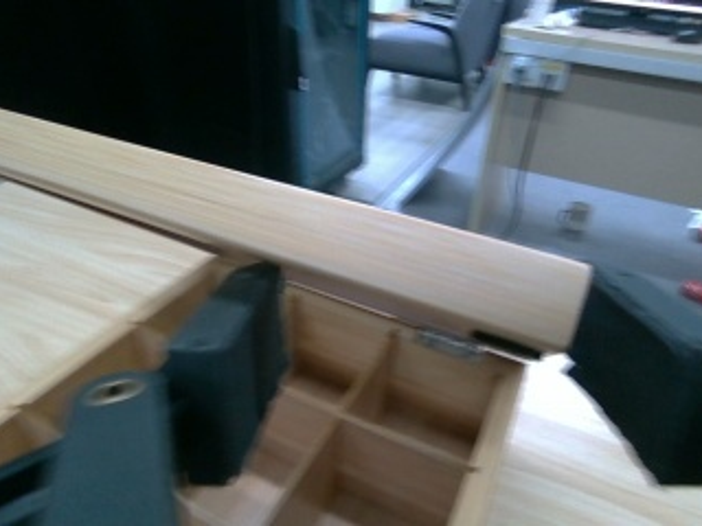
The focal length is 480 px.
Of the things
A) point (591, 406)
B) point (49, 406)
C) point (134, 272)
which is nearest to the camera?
point (49, 406)

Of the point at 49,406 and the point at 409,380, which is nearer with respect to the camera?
the point at 49,406

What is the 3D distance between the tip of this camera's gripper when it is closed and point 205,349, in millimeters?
58

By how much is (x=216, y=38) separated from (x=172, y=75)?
0.17m

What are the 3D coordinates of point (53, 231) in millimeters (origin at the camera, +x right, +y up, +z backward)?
(-314, 34, -531)

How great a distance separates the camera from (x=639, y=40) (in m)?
1.30

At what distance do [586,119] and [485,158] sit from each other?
13.07 inches

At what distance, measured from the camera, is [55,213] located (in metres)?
0.56

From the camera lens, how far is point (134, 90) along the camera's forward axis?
1.48 metres

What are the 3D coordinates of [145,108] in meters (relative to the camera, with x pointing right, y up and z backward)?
(-0.624, 0.474, -1.509)

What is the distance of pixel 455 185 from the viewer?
7.189 feet

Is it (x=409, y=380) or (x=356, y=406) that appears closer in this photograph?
(x=356, y=406)

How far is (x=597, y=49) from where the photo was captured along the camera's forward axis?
1.27 meters

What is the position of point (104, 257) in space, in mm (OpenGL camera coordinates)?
(-243, 5, -492)

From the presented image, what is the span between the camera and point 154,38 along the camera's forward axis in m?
1.41

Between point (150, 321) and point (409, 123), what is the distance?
9.057ft

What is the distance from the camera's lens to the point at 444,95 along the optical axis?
3.44 m

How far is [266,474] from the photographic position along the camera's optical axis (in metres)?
0.29

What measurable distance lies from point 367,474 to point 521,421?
0.13m

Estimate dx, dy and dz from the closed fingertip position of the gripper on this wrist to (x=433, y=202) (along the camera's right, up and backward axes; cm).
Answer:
(33.8, 26.6, -192.1)

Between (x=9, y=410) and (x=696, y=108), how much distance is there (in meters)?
1.58

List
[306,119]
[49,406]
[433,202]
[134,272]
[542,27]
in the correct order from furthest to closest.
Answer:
[433,202], [306,119], [542,27], [134,272], [49,406]

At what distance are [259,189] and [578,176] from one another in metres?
1.60

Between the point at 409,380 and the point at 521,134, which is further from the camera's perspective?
the point at 521,134

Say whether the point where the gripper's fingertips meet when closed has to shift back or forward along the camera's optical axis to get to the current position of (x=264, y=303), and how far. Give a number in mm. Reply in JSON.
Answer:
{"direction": "back", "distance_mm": 27}

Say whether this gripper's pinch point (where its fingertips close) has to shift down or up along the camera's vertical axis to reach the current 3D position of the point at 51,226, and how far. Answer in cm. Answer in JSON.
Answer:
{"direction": "up", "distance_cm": 4.6}

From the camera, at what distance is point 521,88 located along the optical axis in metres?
1.42
